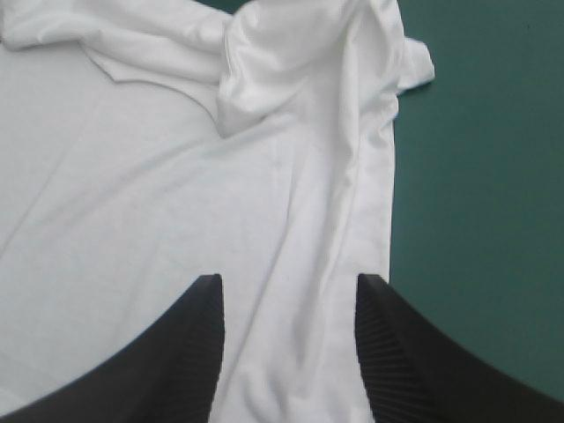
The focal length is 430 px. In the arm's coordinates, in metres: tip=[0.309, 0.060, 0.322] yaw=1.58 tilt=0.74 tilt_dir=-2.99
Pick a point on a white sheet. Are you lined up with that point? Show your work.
White sheet: at (249, 174)
Where the gripper would land if it went straight down: (317, 341)
Offset right in the image ≈ -0.062 m
Offset up in the image ≈ 0.147 m
Image right, in the arm's axes = (cos(yaw), sin(yaw)) = (cos(1.58), sin(1.58)) = (-0.009, 1.000)
Image up, in the arm's axes = (-sin(yaw), cos(yaw)) = (-1.000, -0.009)
Move = offset right * image right + offset up * image up = -0.062 * (-0.009, 1.000) + 0.147 * (-1.000, -0.009) = (-0.146, -0.063) m
Goal = tip + move = (0.309, 0.060) + (-0.146, -0.063) = (0.163, -0.003) m
Distance to move = sqrt((-0.146)^2 + (-0.063)^2) = 0.159 m
Lined up (within 0.02 m)? 0.159 >= 0.02, so no
